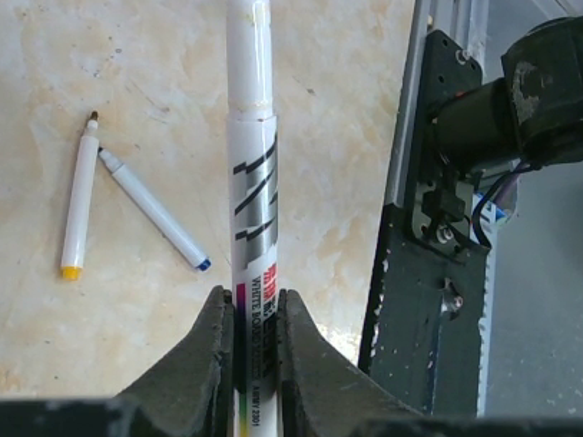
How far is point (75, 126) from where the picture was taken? About 0.279 m.
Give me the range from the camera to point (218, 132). Roughly 0.336 m from the viewpoint.
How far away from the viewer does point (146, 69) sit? 0.313 m.
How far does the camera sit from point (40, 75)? I'd say 0.273 m.
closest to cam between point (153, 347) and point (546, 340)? Point (153, 347) is the nearer one.
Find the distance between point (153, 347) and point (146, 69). Looks like 0.154 m.
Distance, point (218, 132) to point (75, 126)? It comes to 0.087 m.
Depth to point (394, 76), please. Somewhere near 0.461 m.
